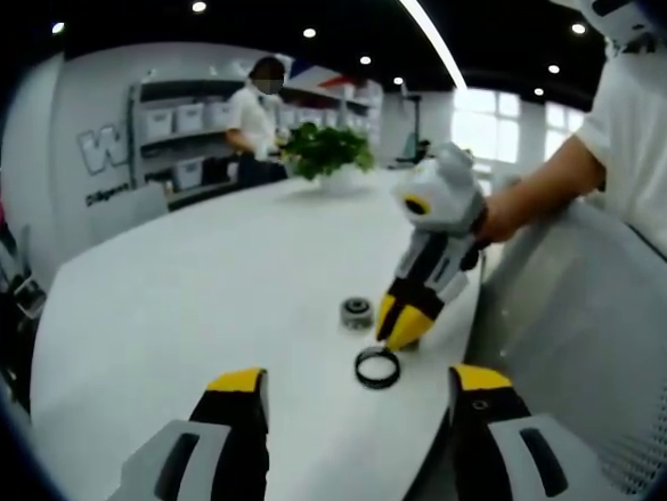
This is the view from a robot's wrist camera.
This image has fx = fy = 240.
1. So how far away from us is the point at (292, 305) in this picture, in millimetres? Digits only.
325
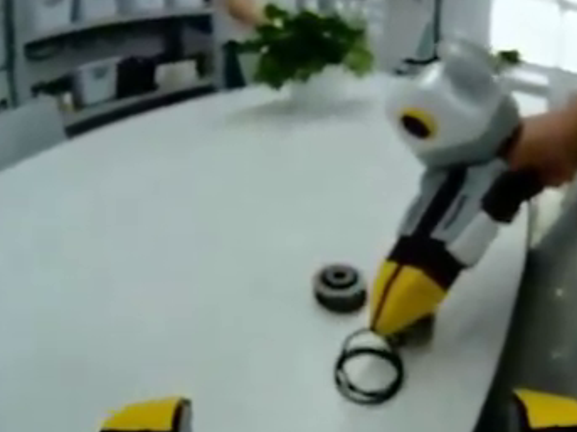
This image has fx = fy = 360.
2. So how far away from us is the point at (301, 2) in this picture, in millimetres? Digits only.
3117
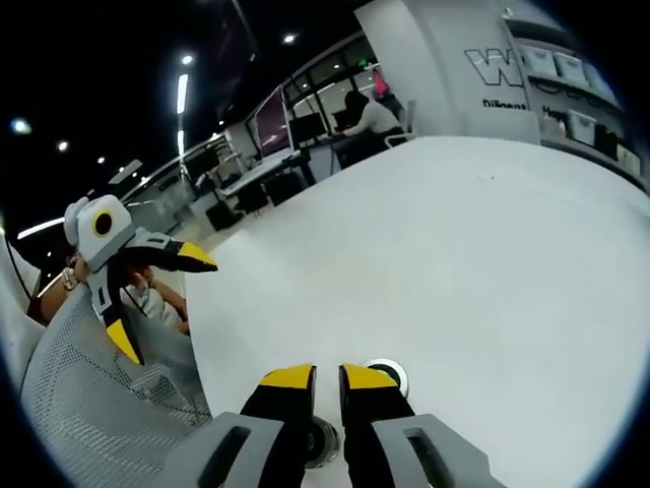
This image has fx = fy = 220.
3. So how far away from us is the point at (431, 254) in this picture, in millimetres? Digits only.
229
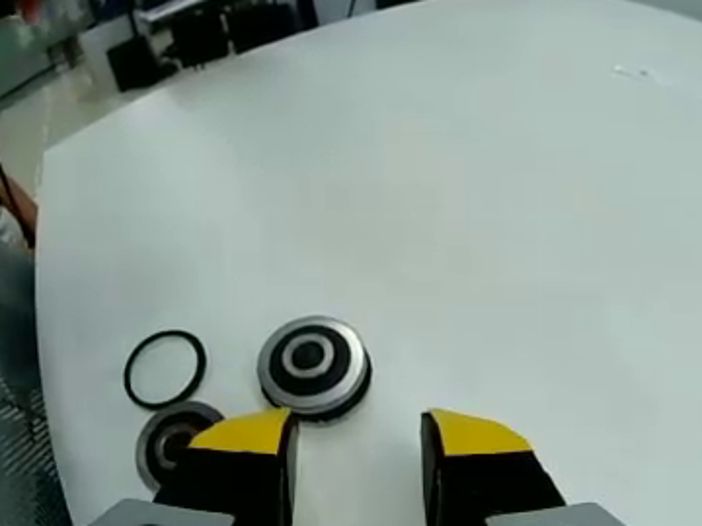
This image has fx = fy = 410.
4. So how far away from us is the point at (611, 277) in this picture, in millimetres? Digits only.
174
